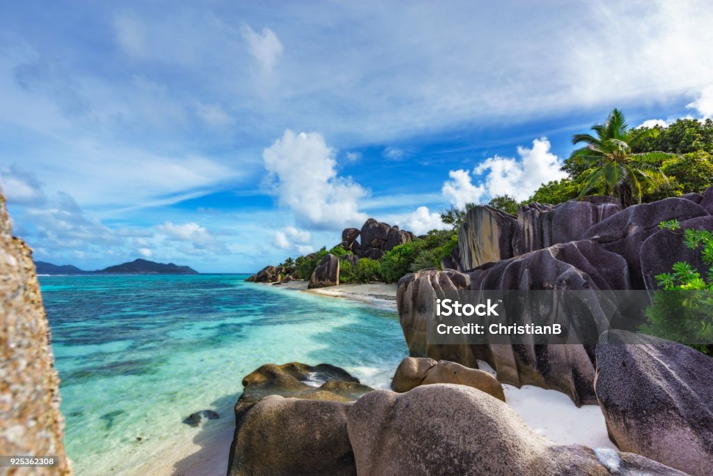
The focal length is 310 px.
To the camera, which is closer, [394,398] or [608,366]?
[394,398]

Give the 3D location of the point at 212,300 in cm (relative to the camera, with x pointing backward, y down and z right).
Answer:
(-3222, 645, -1496)

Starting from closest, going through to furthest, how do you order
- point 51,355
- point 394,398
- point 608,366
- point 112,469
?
point 51,355
point 394,398
point 608,366
point 112,469

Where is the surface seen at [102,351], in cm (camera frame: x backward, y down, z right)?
(-1251, 459, -1028)

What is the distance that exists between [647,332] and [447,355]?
4.54 meters

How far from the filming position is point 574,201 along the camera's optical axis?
1455 cm

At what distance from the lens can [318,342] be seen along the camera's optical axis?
13.5m

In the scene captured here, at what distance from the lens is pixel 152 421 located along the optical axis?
265 inches

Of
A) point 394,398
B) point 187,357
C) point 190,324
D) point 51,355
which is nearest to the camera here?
point 51,355

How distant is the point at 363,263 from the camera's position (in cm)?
4503

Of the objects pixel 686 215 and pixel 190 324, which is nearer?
pixel 686 215

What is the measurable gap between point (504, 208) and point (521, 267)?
24490mm

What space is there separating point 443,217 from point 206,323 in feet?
85.9

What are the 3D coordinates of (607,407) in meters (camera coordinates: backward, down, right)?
(-3.98, 2.17, 3.22)

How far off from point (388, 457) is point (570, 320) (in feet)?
18.8

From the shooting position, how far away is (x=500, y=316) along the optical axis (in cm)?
806

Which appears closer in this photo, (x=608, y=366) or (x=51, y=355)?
(x=51, y=355)

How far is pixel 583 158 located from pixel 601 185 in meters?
3.26

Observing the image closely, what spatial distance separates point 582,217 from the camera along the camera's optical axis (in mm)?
13711

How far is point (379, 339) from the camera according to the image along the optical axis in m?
13.6

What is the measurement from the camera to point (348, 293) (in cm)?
3375

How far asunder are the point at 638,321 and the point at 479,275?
3894 mm

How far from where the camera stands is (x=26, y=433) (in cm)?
111
